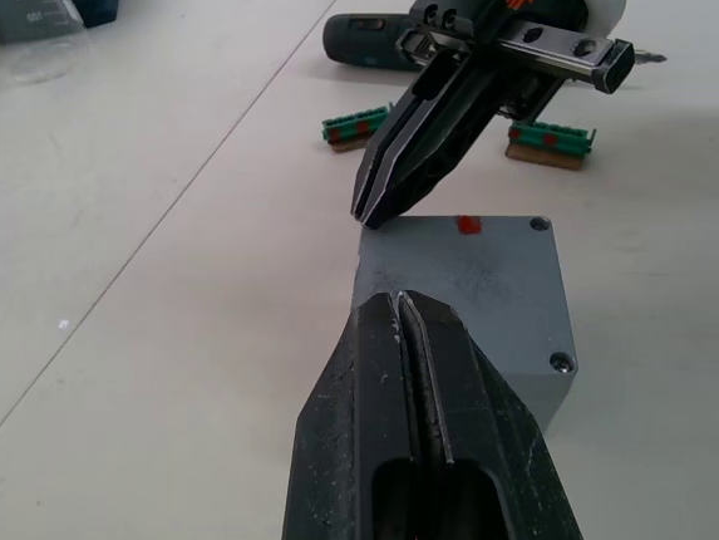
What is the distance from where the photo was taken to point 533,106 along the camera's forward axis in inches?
7.28

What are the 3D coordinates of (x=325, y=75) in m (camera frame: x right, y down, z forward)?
(-0.025, -0.145, 0.367)

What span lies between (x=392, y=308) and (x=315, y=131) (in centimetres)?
26.5

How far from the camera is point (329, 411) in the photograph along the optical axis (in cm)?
6.4

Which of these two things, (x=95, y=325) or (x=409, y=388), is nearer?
(x=409, y=388)

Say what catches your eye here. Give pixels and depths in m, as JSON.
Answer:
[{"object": "thick black electric screwdriver", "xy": [367, 39], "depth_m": 0.342}]

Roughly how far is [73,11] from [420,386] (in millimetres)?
500

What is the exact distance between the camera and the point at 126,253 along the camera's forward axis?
0.28m

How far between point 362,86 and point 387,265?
8.89 inches

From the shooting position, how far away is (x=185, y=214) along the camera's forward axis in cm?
29.2

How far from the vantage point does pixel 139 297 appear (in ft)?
0.84

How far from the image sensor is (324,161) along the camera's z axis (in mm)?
307

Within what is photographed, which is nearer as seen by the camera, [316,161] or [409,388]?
[409,388]

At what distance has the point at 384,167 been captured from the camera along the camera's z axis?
0.596 ft

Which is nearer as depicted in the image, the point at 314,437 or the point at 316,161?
the point at 314,437

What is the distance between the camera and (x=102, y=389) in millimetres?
225

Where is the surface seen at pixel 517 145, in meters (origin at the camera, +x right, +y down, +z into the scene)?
(0.093, -0.074, 0.291)

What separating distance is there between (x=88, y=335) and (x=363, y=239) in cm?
16.1
